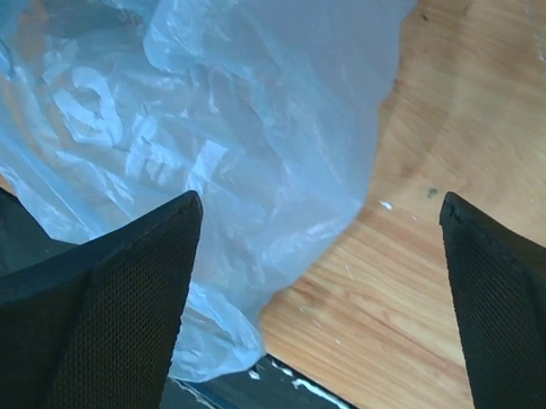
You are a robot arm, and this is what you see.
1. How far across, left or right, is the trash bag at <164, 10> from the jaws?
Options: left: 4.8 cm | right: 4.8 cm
left: 4.8 cm
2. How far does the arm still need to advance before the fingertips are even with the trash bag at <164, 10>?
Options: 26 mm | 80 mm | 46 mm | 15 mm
46 mm
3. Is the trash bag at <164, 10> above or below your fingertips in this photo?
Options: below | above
above
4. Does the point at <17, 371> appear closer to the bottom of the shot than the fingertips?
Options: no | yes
yes
